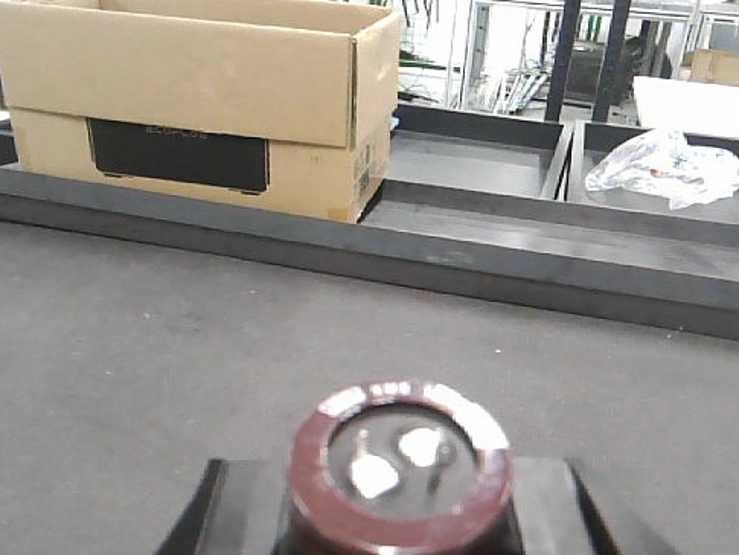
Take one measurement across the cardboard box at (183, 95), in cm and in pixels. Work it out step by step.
Physical size ≈ 50.0 cm
Opposite edges: (2, 78), (389, 116)
Size in pixels = √((389 - 2)² + (116 - 78)²) = 389 px
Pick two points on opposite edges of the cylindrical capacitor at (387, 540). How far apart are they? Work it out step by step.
Physical size ≈ 2.6 cm
Opposite edges: (290, 540), (500, 540)
Size in pixels = 500 - 290 = 210 px
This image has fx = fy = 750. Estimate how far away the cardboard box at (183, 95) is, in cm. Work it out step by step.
Depth = focal length · physical size / size in pixels = 750 · 50.0 / 389 = 96.4 cm
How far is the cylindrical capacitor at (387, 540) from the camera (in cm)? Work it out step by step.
Depth = focal length · physical size / size in pixels = 750 · 2.6 / 210 = 9.3 cm
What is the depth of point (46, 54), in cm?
94.2
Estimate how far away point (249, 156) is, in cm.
96.3
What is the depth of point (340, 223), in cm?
93.4
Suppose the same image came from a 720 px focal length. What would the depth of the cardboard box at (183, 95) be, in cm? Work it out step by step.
Depth = focal length · physical size / size in pixels = 720 · 50.0 / 389 = 92.5 cm
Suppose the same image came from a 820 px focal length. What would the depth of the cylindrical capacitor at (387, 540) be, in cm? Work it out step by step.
Depth = focal length · physical size / size in pixels = 820 · 2.6 / 210 = 10.2 cm
